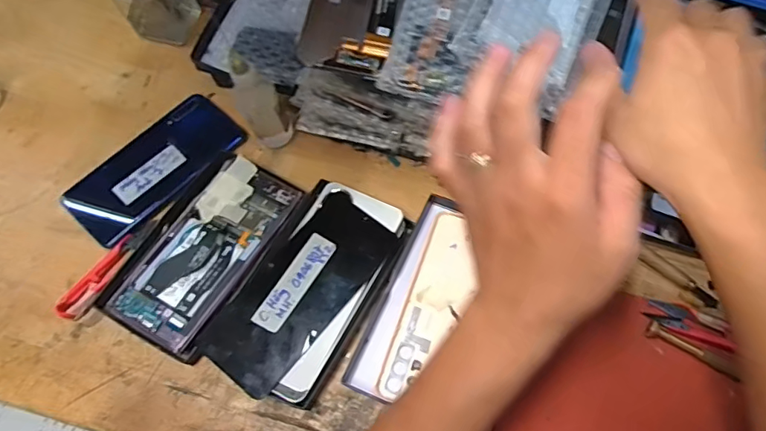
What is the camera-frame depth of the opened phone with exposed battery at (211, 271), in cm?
41.5
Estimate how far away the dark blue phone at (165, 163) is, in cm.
45.5
